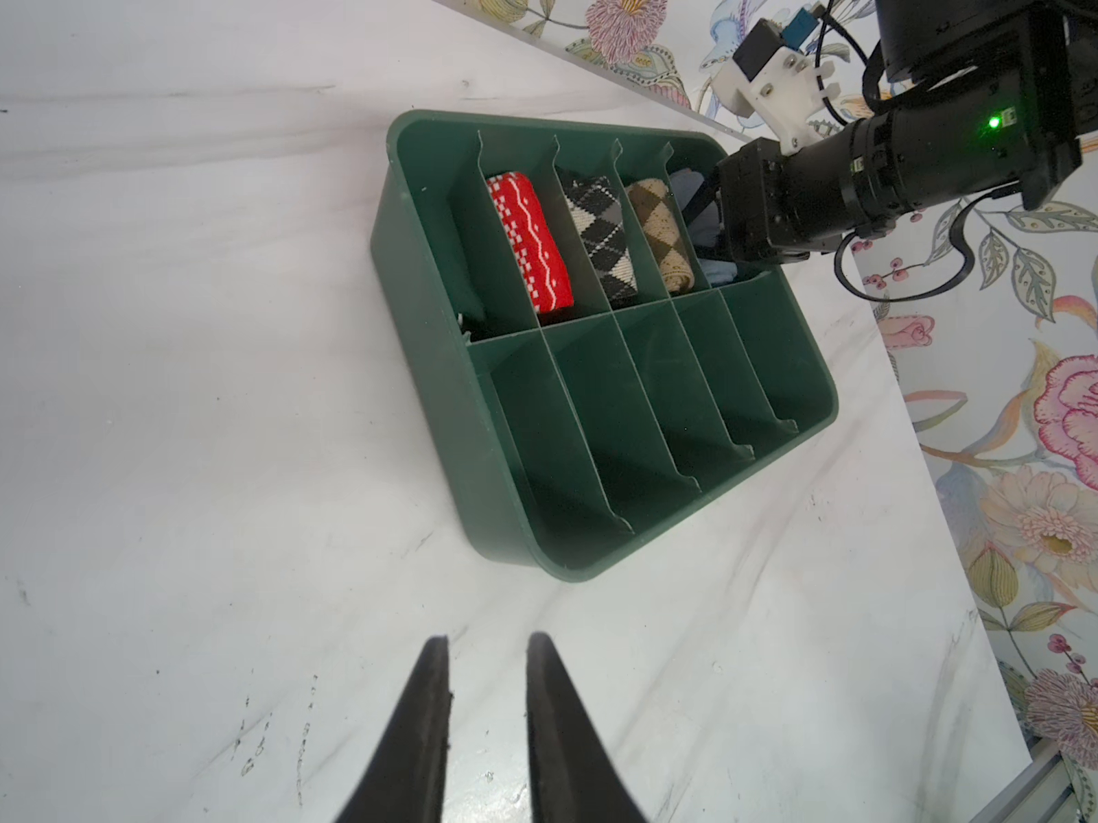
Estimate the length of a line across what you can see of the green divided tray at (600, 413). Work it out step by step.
Real size: about 23.2 cm
Edge pixels: (534, 120), (672, 525)
Apparent size = sqrt((672 - 534)^2 + (525 - 120)^2) = 428 px
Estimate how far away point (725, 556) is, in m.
0.371
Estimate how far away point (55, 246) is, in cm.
22.4
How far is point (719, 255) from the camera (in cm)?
35.2
